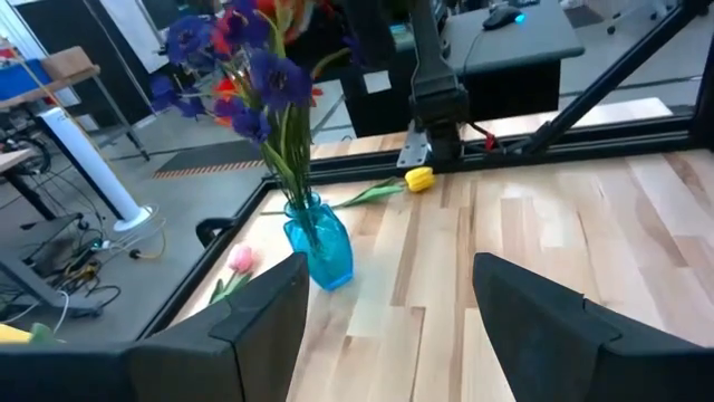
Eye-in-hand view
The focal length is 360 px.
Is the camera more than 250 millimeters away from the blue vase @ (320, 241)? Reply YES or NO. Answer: YES
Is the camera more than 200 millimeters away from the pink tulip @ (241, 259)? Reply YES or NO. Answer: YES
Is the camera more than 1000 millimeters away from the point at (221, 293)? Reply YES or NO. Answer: NO
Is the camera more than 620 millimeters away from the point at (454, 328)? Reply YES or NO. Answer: NO
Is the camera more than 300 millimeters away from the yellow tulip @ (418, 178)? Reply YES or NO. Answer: YES
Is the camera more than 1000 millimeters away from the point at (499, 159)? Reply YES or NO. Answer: NO
